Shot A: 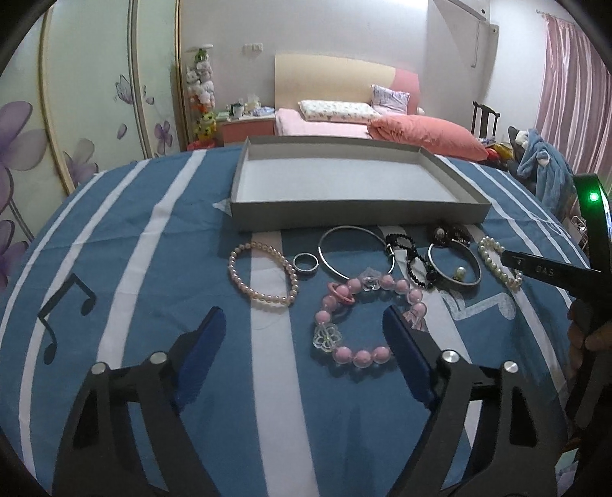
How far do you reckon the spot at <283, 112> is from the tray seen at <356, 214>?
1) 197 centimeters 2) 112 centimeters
1
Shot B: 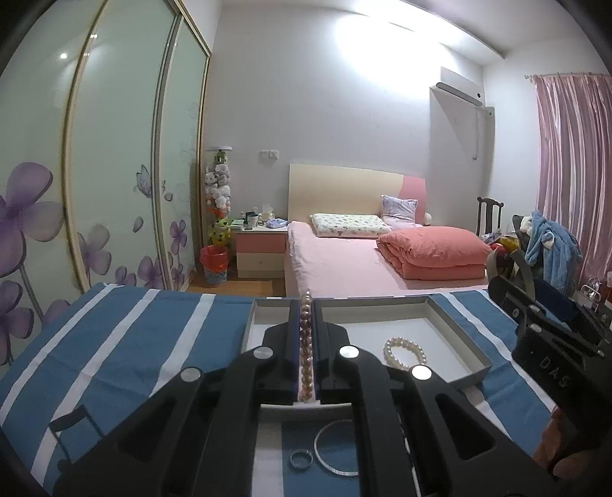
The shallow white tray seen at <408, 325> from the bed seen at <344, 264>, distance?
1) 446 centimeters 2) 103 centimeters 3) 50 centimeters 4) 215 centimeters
2
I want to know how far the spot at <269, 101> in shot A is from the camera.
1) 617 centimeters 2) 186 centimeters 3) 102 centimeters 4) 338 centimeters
2
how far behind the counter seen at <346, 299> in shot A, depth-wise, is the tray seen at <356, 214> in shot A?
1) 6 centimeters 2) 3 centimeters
1
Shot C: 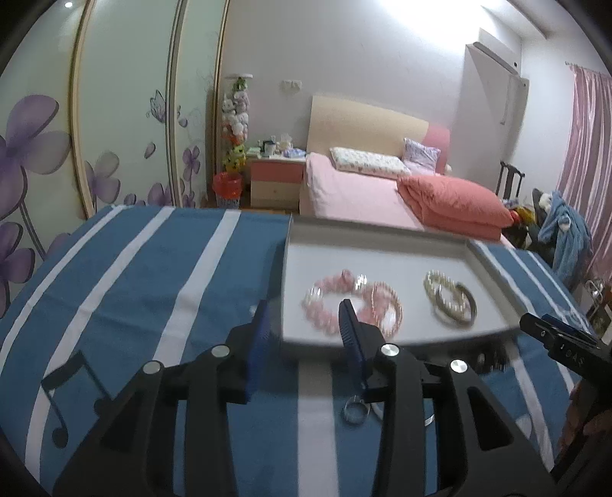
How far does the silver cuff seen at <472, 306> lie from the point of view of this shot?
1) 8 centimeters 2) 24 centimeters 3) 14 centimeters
2
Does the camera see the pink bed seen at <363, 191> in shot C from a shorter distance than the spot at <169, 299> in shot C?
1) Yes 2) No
2
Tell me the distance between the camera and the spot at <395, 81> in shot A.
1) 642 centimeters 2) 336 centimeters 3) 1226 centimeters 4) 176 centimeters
4
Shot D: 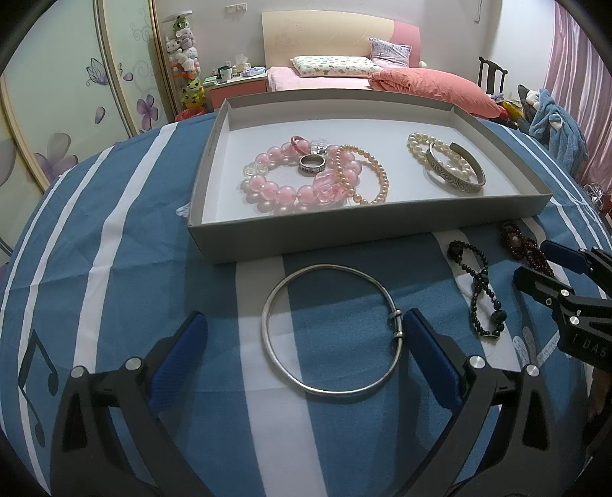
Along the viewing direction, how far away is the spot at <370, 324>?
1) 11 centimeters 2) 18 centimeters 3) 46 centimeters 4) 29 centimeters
1
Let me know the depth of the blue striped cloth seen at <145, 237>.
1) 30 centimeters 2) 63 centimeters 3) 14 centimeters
3
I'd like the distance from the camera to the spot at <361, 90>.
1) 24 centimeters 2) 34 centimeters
1
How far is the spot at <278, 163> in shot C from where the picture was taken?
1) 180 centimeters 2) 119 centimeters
1
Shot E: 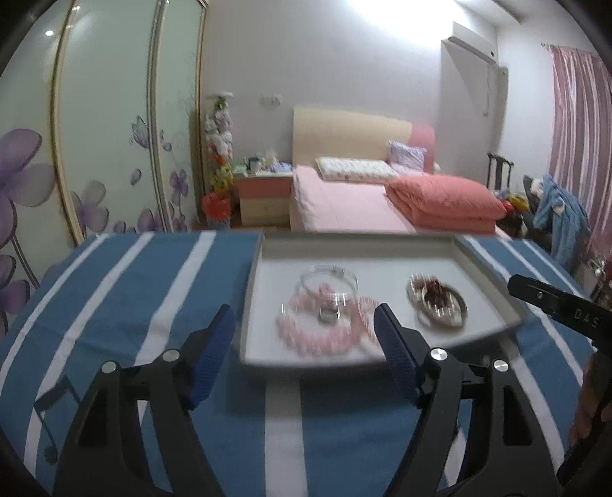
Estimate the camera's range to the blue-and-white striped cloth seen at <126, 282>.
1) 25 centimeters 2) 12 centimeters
1
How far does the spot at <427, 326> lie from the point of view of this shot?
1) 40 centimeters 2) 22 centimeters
2
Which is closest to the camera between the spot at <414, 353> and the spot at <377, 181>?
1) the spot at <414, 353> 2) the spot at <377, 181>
1
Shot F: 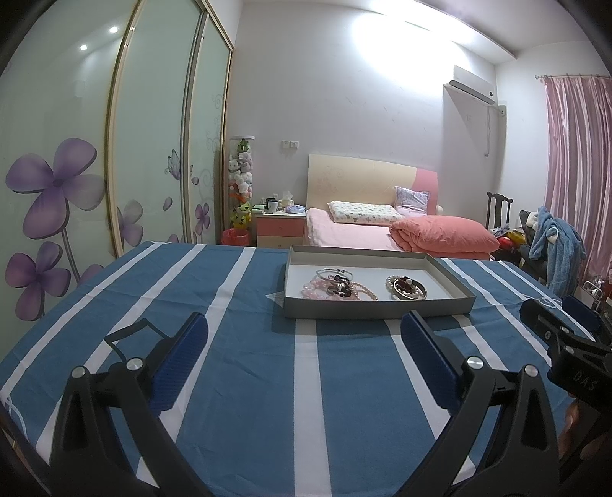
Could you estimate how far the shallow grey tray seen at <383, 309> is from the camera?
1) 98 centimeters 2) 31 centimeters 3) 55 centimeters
2
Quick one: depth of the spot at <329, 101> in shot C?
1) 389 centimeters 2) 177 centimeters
2
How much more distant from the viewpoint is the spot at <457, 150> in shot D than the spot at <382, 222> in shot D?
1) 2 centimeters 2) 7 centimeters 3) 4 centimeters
2
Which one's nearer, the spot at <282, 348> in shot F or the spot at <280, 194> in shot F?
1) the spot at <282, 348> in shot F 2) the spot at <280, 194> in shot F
1
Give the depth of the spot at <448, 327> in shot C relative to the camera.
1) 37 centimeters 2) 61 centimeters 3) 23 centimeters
3
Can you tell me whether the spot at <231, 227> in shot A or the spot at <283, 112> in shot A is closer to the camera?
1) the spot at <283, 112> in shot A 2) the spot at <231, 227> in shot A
2
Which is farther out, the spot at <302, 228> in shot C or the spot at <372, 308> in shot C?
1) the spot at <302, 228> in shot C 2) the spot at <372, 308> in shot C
1
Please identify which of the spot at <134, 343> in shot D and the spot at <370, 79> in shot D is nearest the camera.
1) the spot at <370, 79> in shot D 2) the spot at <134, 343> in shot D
2
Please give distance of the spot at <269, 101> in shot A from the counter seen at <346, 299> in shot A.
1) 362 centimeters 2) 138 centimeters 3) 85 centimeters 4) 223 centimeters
4
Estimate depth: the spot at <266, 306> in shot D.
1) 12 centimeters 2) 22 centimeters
1
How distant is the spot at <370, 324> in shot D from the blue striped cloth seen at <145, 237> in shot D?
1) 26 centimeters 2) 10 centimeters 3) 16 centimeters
3
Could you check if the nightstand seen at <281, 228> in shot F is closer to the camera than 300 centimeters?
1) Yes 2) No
1
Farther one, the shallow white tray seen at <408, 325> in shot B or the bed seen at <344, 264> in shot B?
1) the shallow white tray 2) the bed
2
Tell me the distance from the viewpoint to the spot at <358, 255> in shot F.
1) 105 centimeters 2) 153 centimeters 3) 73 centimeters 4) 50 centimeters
4
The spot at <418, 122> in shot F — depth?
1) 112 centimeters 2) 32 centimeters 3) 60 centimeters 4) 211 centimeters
4
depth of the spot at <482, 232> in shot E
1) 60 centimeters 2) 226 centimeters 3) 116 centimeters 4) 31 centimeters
3
